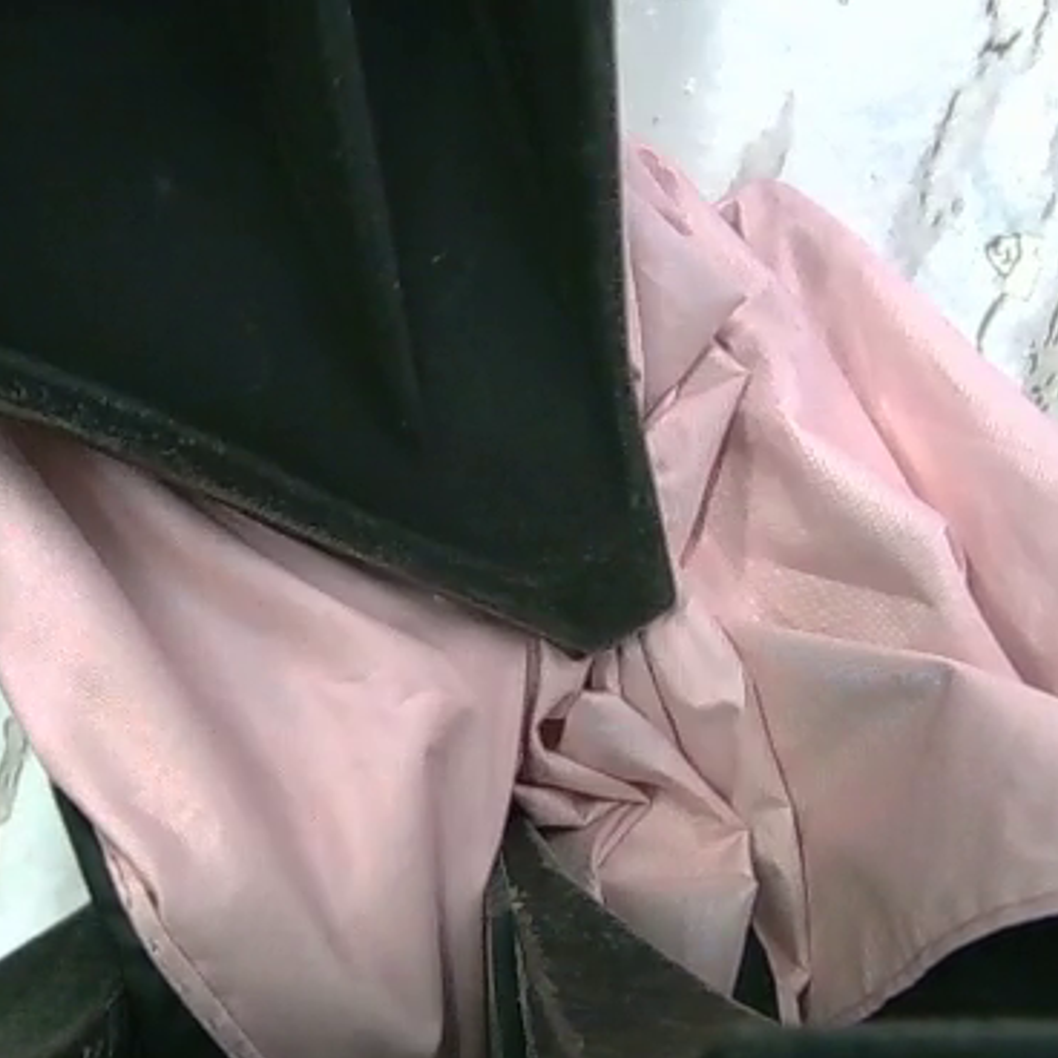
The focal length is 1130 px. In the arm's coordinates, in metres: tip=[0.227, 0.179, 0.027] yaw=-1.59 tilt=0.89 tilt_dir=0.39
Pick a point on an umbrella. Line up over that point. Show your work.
Umbrella: at (861, 720)
Where the gripper would land: (427, 790)
Offset right in the picture ≈ 0.061 m
Offset up in the picture ≈ 0.015 m
Picture right, in the arm's axes = (cos(yaw), sin(yaw)) = (cos(-1.59), sin(-1.59)) = (-0.019, -1.000)
Picture up, in the arm's axes = (-sin(yaw), cos(yaw)) = (1.000, -0.019)
Move = offset right × picture right + offset up × picture up = 0.061 × (-0.019, -1.000) + 0.015 × (1.000, -0.019) = (0.014, -0.061) m
New position = tip + move = (0.227, 0.179) + (0.014, -0.061) = (0.241, 0.118) m
Length of the move = √(0.014² + (-0.061)²) = 0.063 m
Lined up before moving (within 0.02 m)? 0.063 ≥ 0.02, so no
